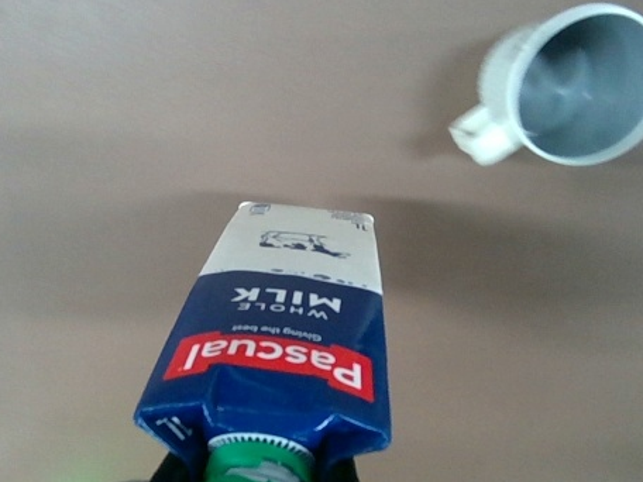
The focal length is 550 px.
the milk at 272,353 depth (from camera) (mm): 151
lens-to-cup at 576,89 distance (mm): 392
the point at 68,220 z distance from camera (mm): 453
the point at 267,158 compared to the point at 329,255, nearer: point at 329,255
